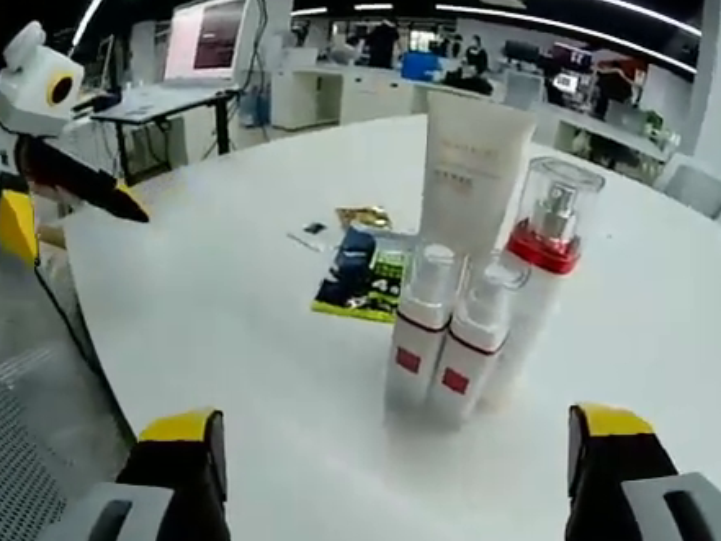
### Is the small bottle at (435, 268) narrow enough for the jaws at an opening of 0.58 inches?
No.

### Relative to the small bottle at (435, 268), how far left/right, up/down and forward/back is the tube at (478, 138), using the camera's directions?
Right: 1.0 inches; up: 2.7 inches; forward: 0.3 inches.

